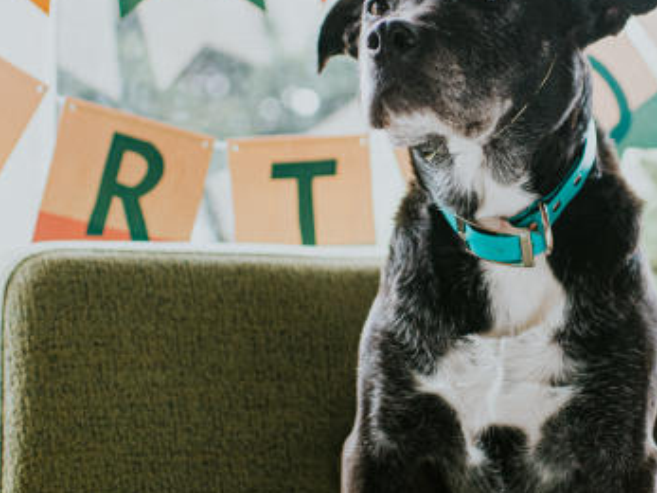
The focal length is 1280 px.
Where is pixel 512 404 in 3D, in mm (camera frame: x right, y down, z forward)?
(159, 136, 1100)

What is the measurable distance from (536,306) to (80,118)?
31.6 inches

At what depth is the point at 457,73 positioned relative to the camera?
1070 mm

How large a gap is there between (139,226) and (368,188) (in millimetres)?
309

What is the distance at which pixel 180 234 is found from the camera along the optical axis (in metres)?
1.73

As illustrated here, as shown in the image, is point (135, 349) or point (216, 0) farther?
point (216, 0)

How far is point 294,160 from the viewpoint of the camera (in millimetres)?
1767

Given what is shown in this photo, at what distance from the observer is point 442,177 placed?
114cm

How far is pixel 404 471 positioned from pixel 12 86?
33.1 inches

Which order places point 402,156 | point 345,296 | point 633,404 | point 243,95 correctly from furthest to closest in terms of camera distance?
point 243,95
point 402,156
point 345,296
point 633,404

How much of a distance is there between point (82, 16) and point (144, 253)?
76cm

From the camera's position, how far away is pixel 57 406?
3.87ft

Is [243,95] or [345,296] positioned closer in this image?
[345,296]

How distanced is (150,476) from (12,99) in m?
0.68

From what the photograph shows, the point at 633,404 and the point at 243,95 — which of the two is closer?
the point at 633,404

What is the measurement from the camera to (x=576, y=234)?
1.12 m

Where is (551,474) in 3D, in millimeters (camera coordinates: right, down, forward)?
(194, 198, 1104)

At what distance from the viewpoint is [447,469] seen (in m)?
1.15

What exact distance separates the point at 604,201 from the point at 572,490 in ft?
0.84

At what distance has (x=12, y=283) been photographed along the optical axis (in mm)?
1213

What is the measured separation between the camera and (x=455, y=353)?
1116 millimetres

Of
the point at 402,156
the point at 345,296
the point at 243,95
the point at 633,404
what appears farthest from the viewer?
the point at 243,95

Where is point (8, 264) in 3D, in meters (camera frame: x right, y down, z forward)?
(-0.29, 0.02, 1.23)
